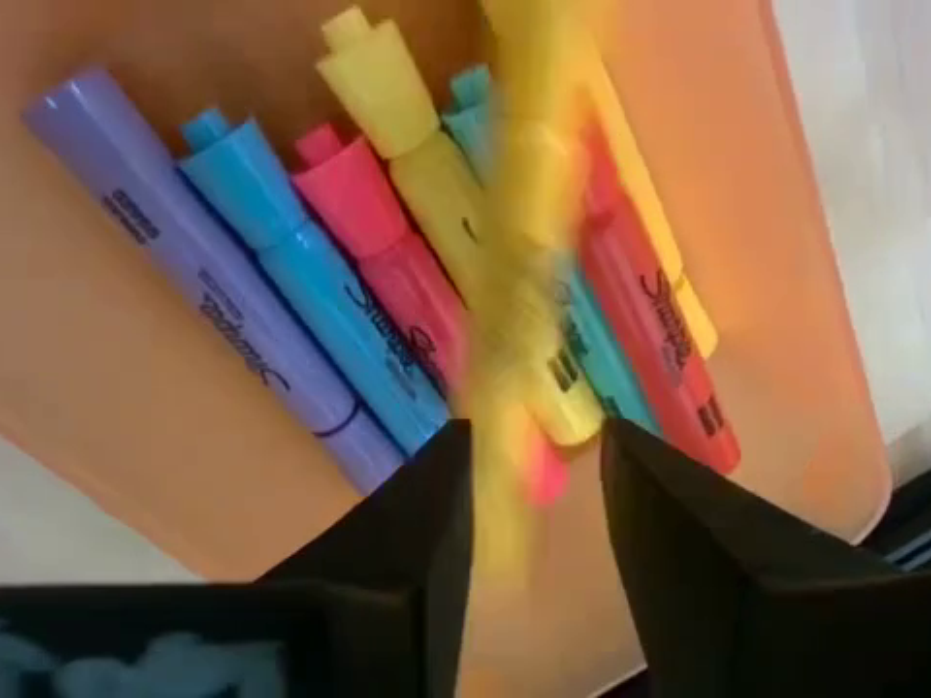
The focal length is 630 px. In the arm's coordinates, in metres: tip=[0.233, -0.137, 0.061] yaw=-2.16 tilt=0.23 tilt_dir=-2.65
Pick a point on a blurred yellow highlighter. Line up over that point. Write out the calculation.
Blurred yellow highlighter: at (522, 253)
Spot straight below the gripper: (474, 297)
Offset right in the picture ≈ 0.003 m
Offset up in the picture ≈ 0.024 m
Picture right, in the arm's axes = (cos(yaw), sin(yaw)) = (cos(-2.16), sin(-2.16)) = (-0.556, -0.831)
Picture up, in the arm's axes = (-sin(yaw), cos(yaw)) = (0.831, -0.556)
Move = offset right × picture right + offset up × picture up = 0.003 × (-0.556, -0.831) + 0.024 × (0.831, -0.556) = (0.018, -0.016) m
New position = tip + move = (0.233, -0.137) + (0.018, -0.016) = (0.251, -0.153) m
Length of the move = √(0.018² + (-0.016)²) = 0.024 m
Lined up before moving (within 0.02 m)? 0.024 ≥ 0.02, so no
